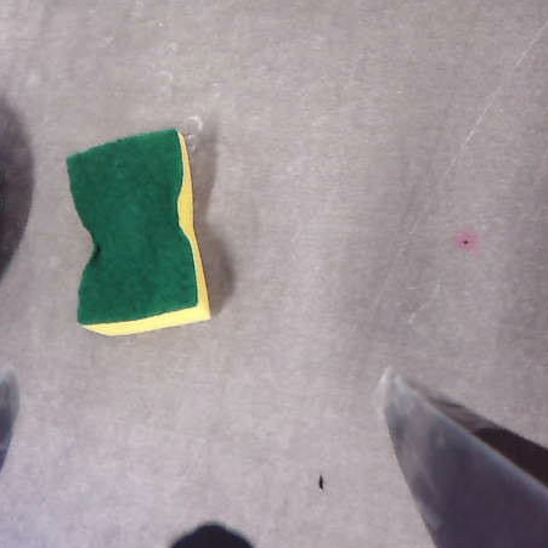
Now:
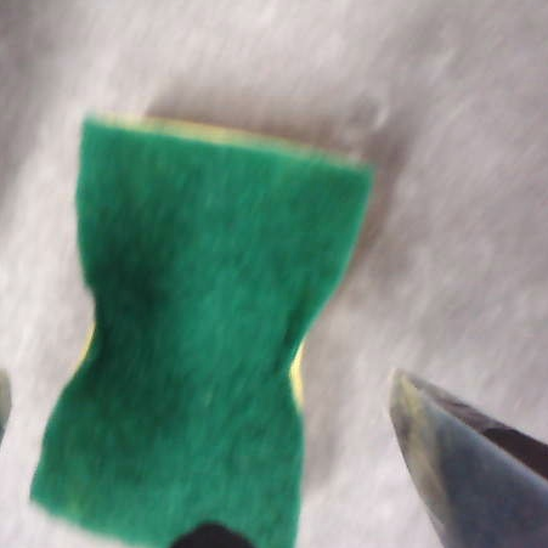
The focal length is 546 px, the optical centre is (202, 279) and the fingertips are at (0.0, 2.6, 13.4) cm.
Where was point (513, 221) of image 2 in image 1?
[272, 140]
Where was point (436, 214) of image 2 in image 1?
[238, 151]
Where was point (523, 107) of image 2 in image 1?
[257, 96]
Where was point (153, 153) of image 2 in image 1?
[93, 155]
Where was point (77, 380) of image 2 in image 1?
[88, 263]
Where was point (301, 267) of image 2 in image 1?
[161, 174]
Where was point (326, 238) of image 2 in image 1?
[167, 159]
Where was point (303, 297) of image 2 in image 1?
[167, 184]
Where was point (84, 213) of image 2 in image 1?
[75, 194]
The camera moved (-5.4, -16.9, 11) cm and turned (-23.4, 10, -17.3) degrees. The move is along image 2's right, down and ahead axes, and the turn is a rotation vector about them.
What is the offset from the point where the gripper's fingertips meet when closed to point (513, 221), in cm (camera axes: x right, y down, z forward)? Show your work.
In image 1: (272, 140)
Lens distortion: small
Without the rotation = (272, 140) rotated by (23.4, -10, 17.3) degrees = (265, -114)
Parallax in y = -114 - 221 = -335 px
Pixels from centre = -114 - 279 = -393 px
Depth = (focal length * move down - pixels from centre * move ahead) / parallax = (546 * (-16.9) - (-393) * 11) / (-335) = (-9227.4 - (-4323)) / (-335) = -4904.4 / (-335) = 14.6 cm
Right of the camera = (x - centre x) * depth / focal length = (513 - 202) * 14.6 / 546 = 8.3 cm
Down from the camera = (y - centre y) * depth / focal length = (221 - 279) * 14.6 / 546 = -1.6 cm
Offset = (right, down, depth) - fingertips = (8.3, -1.6, 14.6) - (0.0, 2.6, 13.4) = (8.3, -4.2, 1.2) cm
If I closed now, would that point be between the fingertips? no
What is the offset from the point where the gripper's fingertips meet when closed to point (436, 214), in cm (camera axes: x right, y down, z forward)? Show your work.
In image 1: (238, 151)
Lens distortion: small
Without the rotation = (238, 151) rotated by (23.4, -10, 17.3) degrees = (223, -116)
Parallax in y = -116 - 214 = -330 px
Pixels from centre = -116 - 279 = -395 px
Depth = (focal length * move down - pixels from centre * move ahead) / parallax = (546 * (-16.9) - (-395) * 11) / (-330) = (-9227.4 - (-4345)) / (-330) = -4882.4 / (-330) = 14.8 cm
Right of the camera = (x - centre x) * depth / focal length = (436 - 202) * 14.8 / 546 = 6.3 cm
Down from the camera = (y - centre y) * depth / focal length = (214 - 279) * 14.8 / 546 = -1.8 cm
Offset = (right, down, depth) - fingertips = (6.3, -1.8, 14.8) - (0.0, 2.6, 13.4) = (6.3, -4.4, 1.4) cm
If I closed now, would that point be between the fingertips? no
